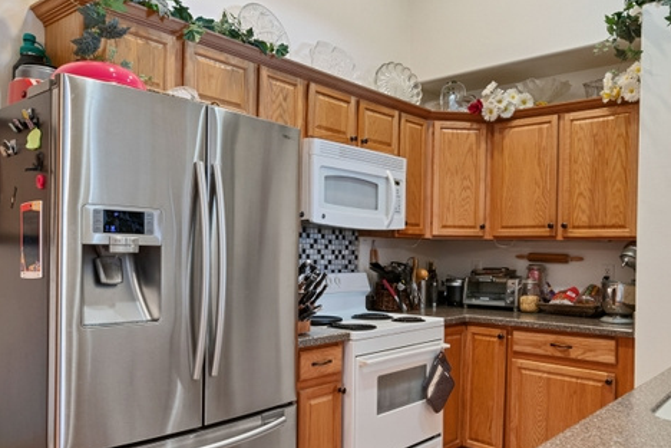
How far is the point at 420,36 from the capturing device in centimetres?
420

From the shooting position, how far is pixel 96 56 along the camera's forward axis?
2.09 meters

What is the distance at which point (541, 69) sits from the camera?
3.67 m

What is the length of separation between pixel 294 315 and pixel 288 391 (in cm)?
30

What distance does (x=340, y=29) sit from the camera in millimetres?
3675

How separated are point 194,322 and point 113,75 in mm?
850

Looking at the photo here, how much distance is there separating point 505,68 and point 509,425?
2310 millimetres

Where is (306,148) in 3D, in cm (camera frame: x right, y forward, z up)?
(-14, 283, 37)

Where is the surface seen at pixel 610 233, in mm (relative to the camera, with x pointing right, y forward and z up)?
(1568, 3030, -55)

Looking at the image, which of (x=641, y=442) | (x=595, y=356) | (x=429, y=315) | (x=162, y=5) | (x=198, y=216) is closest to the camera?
(x=641, y=442)

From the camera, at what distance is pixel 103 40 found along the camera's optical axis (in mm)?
2149

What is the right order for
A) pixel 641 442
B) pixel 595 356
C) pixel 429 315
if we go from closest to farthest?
1. pixel 641 442
2. pixel 595 356
3. pixel 429 315

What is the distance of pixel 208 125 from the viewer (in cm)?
196

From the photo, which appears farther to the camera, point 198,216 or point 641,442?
point 198,216

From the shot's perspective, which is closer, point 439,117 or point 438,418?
point 438,418

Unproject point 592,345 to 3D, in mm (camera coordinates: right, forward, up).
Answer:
(1346, 2745, -634)

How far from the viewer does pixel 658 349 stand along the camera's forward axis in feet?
8.10

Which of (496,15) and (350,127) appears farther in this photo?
(496,15)

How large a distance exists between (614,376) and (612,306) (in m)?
0.56

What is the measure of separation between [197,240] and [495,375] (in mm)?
2017

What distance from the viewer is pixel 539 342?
293 centimetres

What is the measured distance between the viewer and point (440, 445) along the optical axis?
118 inches

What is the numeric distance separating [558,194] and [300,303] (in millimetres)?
1751
